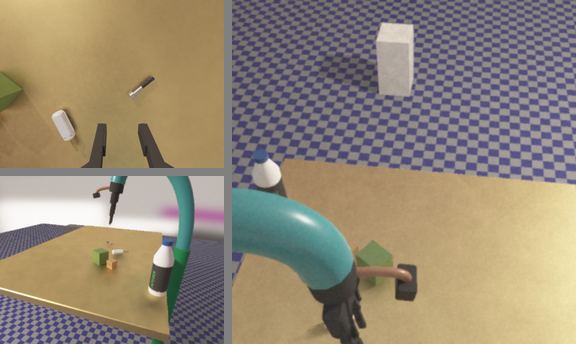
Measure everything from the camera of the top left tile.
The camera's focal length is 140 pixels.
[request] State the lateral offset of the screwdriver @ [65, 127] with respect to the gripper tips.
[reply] left by 96 mm
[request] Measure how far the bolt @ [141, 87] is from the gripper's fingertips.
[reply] 137 mm
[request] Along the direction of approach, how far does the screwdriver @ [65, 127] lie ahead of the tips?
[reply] 100 mm
